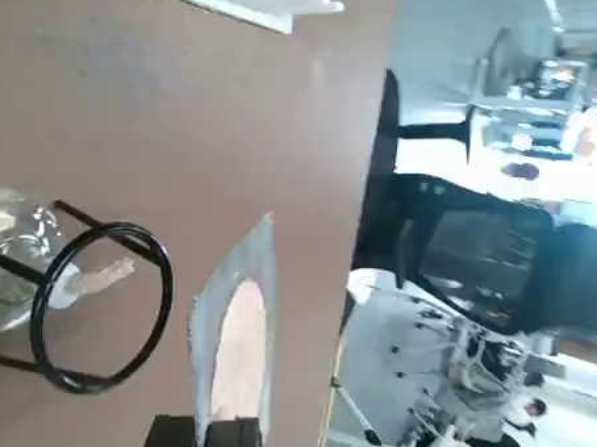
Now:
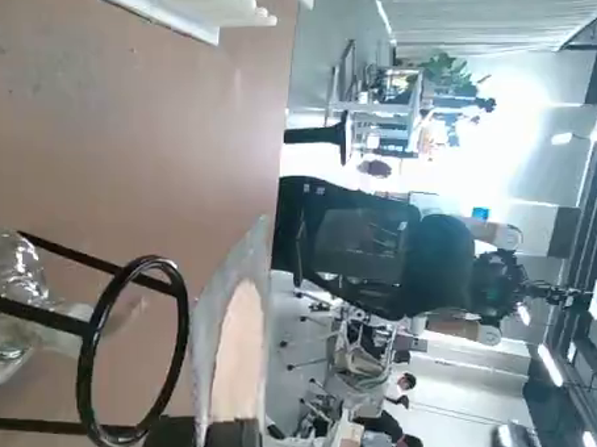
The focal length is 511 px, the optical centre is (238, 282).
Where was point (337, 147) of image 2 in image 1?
[463, 145]
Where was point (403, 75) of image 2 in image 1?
[566, 67]
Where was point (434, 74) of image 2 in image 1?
out of view
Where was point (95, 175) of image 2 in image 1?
[142, 156]
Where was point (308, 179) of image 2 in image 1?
[424, 177]
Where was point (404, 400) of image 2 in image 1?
[531, 427]
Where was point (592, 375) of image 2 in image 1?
out of view
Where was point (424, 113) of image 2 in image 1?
[584, 110]
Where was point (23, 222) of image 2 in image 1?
[66, 194]
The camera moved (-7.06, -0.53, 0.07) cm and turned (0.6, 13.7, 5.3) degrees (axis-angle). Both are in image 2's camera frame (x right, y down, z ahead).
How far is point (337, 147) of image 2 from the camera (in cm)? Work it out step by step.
In image 1: (463, 145)
Lens distortion: small
With the camera's turn undone = (463, 145) rotated by (-0.6, -13.7, -5.3) degrees = (316, 146)
Disparity in x = 316 − 337 = -21 px
Pixels from centre = 316 − 238 = 78 px
Depth = (focal length × move right − pixels from centre × move ahead) ÷ disparity = (511 × (-7.06) − 78 × 0.07) ÷ (-21) = (-3607.66 − 5.46) ÷ (-21) = -3613.12 ÷ (-21) = 172.1 cm
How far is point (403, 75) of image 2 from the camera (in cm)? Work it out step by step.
In image 1: (566, 67)
Lens distortion: small
With the camera's turn undone = (566, 67) rotated by (-0.6, -13.7, -5.3) degrees = (395, 75)
Disparity in x = 395 − 403 = -8 px, too small to triangulate
Estimated depth ≈ 554.2 cm
